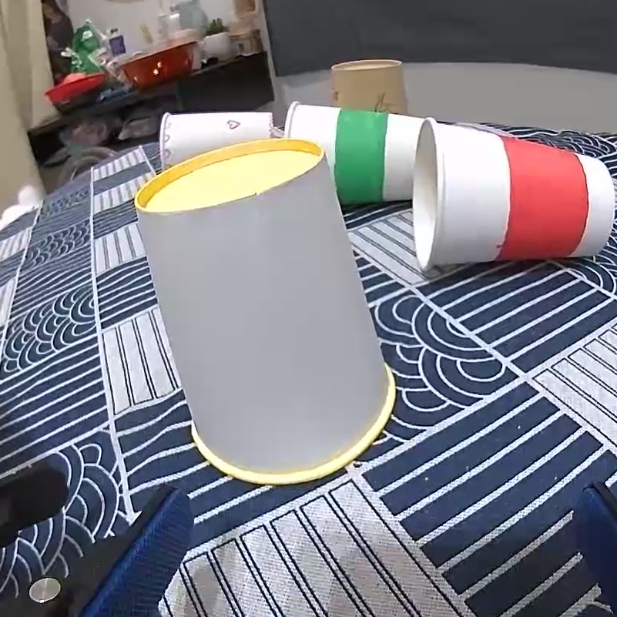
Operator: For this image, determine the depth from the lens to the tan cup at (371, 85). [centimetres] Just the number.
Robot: 28.5
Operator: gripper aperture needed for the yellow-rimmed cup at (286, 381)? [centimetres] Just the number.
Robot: 5.7
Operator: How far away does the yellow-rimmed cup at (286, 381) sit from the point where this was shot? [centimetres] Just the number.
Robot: 12.7
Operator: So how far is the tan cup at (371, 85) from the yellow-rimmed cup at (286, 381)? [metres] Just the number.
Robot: 0.249
